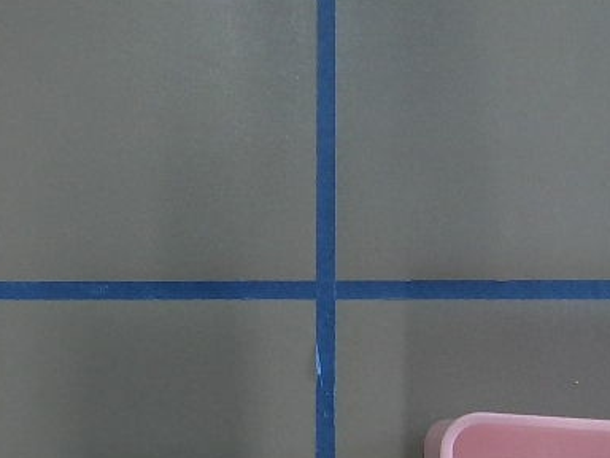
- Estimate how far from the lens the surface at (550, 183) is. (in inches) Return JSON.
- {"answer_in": 15.6}
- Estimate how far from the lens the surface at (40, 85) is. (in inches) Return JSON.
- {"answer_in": 16.1}
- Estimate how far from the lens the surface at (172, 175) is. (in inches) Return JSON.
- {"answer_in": 15.7}
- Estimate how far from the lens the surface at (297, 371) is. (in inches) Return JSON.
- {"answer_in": 15.0}
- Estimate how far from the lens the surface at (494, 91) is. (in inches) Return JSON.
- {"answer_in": 16.0}
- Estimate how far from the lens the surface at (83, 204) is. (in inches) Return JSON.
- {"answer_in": 15.6}
